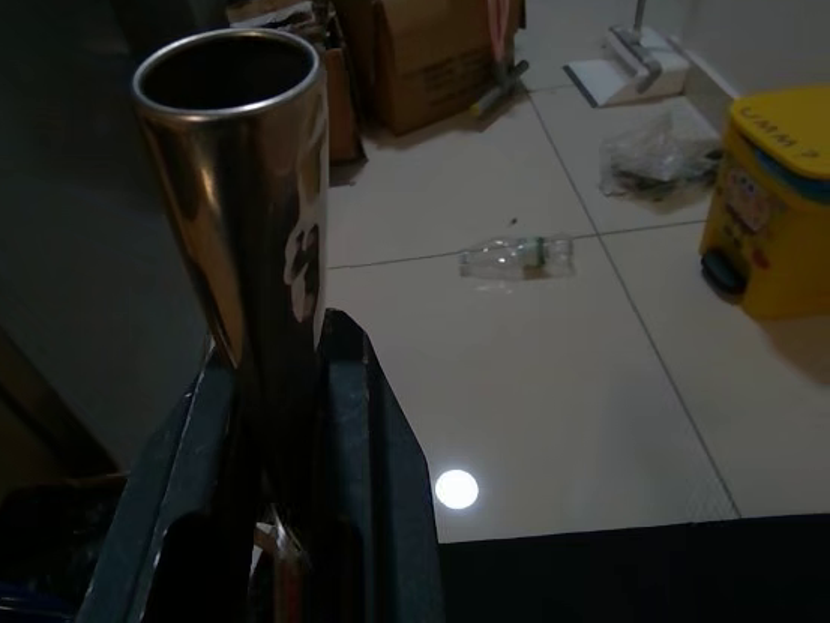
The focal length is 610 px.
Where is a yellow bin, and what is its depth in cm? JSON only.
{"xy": [778, 197], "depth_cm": 80.2}
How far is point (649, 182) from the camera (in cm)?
113.9
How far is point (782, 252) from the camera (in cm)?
83.4
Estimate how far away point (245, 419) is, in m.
0.07
